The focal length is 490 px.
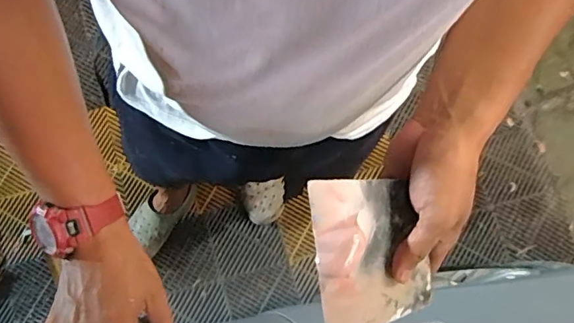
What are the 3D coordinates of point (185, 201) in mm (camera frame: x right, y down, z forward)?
(-296, 118, 1383)

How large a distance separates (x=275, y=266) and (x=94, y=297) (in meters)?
1.02

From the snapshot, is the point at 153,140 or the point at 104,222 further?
the point at 153,140

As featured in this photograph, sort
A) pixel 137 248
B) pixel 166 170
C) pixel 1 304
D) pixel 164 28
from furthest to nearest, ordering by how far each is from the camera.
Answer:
pixel 1 304 > pixel 166 170 > pixel 137 248 > pixel 164 28

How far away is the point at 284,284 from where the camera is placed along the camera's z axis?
1387 mm

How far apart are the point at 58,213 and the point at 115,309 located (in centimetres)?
9.7

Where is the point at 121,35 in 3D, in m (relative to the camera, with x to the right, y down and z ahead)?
(-0.167, -0.125, 0.479)

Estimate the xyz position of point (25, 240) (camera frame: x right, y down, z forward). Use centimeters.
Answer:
(-77.4, 23.2, 134.4)

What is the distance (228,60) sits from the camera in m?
0.35

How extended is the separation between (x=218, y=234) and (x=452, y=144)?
1103 millimetres

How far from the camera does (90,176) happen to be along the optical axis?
16.23 inches

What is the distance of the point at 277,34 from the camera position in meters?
0.33

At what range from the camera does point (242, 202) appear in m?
1.43

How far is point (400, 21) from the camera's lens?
0.31m

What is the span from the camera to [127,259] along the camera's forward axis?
42.4 cm

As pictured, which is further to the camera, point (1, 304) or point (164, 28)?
point (1, 304)

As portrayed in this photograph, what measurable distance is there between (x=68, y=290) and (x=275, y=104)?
0.25 metres

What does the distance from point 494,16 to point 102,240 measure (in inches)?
14.60

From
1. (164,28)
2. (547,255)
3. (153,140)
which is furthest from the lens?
(547,255)

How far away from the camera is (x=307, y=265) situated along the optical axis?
1.40 m

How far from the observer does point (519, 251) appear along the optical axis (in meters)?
1.46

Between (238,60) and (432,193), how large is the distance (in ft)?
0.59
